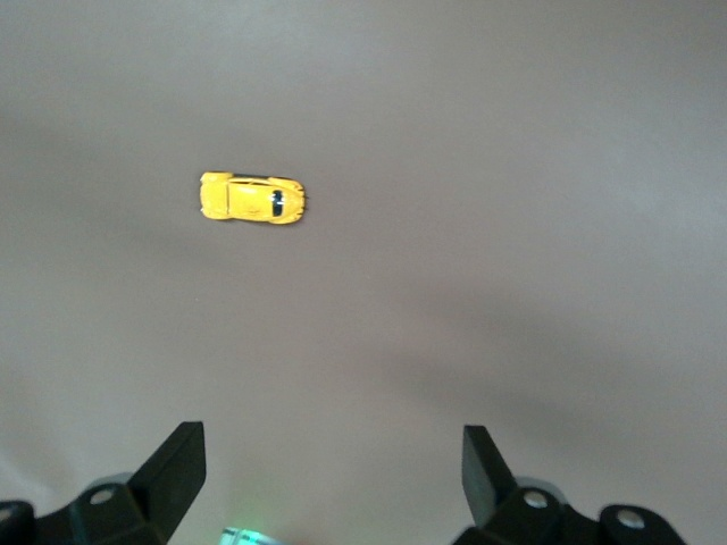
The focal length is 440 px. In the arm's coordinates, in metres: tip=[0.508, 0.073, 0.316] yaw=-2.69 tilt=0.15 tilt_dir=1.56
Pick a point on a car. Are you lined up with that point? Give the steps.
Car: pixel (252, 198)
Where the gripper would land: (373, 256)
Error right in the picture ≈ -0.114 m
Error up in the picture ≈ 0.065 m
Picture right, in the arm's axes = (cos(yaw), sin(yaw)) = (cos(-2.69), sin(-2.69)) = (-0.900, -0.436)
Picture up, in the arm's axes = (-sin(yaw), cos(yaw)) = (0.436, -0.900)
Move = error right * picture right + error up * picture up = -0.114 * (-0.900, -0.436) + 0.065 * (0.436, -0.900) = (0.131, -0.009) m
Goal = tip + move = (0.508, 0.073) + (0.131, -0.009) = (0.639, 0.064) m
Distance to move = sqrt(0.131^2 + (-0.009)^2) = 0.131 m
Lined up (within 0.02 m)? 0.131 >= 0.02, so no
